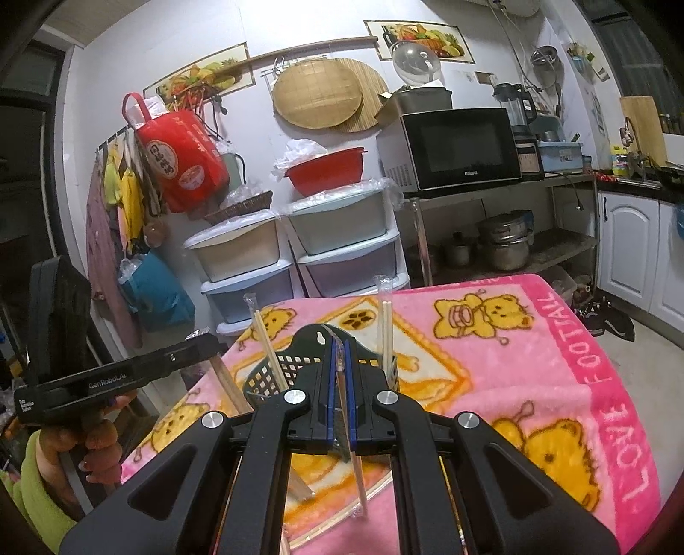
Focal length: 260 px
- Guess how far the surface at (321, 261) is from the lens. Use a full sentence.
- The surface at (321, 261) sits 80.9 centimetres from the camera.
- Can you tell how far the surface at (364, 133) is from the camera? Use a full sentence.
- The range from the camera to the surface at (364, 133) is 103.0 centimetres.
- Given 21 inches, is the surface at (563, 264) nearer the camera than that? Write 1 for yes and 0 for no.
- 0
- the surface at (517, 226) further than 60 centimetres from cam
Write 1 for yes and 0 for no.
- 1
